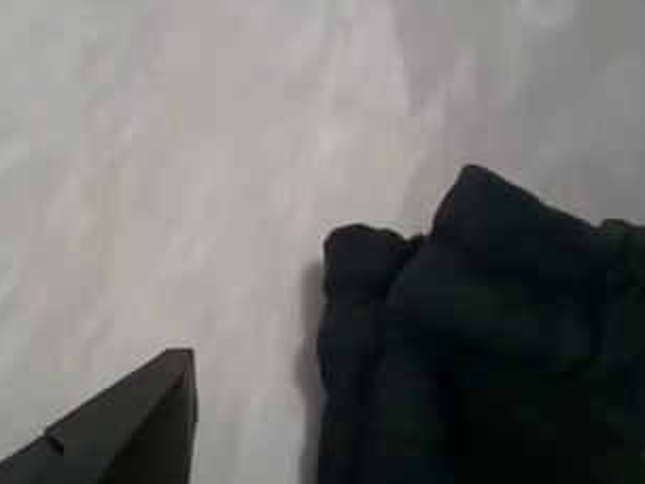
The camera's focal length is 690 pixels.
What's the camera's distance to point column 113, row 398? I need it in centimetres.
8.3
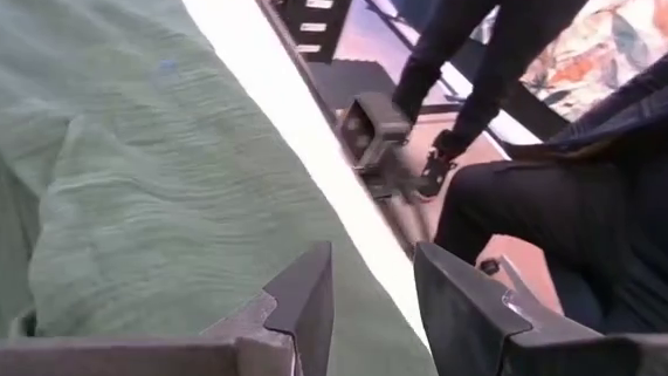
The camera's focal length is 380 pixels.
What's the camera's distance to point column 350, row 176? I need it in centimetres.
28.8
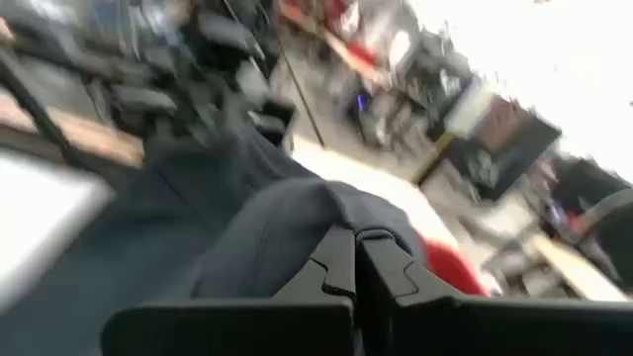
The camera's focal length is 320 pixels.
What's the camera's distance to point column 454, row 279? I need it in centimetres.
80.7
